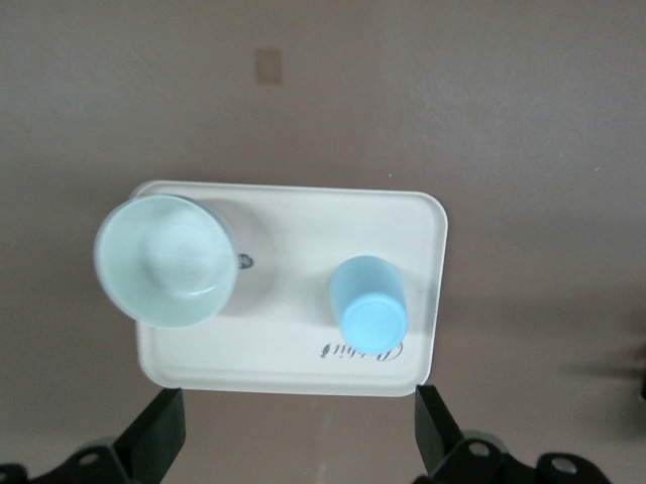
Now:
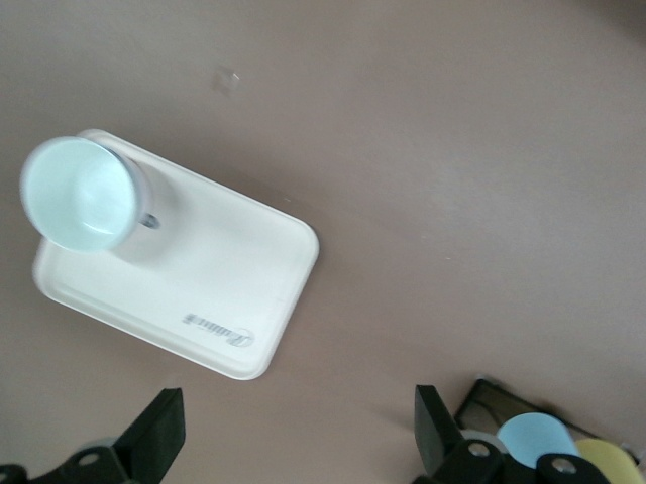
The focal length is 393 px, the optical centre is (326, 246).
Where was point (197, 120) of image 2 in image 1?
[255, 124]
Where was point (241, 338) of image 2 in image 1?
[390, 349]
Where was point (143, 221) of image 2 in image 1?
[239, 264]
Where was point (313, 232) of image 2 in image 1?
[433, 199]
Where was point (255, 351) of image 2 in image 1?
[411, 357]
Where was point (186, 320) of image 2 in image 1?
[321, 353]
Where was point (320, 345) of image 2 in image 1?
[480, 323]
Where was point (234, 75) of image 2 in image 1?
[279, 54]
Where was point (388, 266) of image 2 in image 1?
[530, 205]
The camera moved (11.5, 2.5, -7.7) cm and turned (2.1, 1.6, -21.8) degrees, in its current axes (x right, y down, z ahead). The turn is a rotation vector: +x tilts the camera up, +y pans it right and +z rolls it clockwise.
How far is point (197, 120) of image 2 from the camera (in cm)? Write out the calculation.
In image 1: (255, 124)
Lens distortion: small
Corrected for the turn = (255, 124) rotated by (-2.1, -1.6, 21.8) degrees = (292, 119)
Parallax in x = 292 − 197 = 95 px
Pixels from centre = 292 − 326 = -34 px
Depth = (focal length × move right − pixels from centre × move ahead) ÷ parallax = (393 × 11.5 − (-34) × (-7.7)) ÷ 95 = (4519.5 − 261.8) ÷ 95 = 4257.7 ÷ 95 = 44.8 cm
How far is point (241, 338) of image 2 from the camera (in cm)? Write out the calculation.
In image 1: (390, 349)
Lens distortion: small
Corrected for the turn = (390, 349) rotated by (-2.1, -1.6, 21.8) degrees = (334, 378)
Parallax in x = 334 − 241 = 93 px
Pixels from centre = 334 − 326 = 8 px
Depth = (focal length × move right − pixels from centre × move ahead) ÷ parallax = (393 × 11.5 − 8 × (-7.7)) ÷ 93 = (4519.5 − (-61.6)) ÷ 93 = 4581.1 ÷ 93 = 49.3 cm
